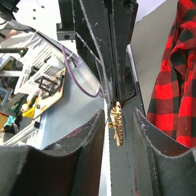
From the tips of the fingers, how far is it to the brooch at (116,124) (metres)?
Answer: 0.015m in a straight line.
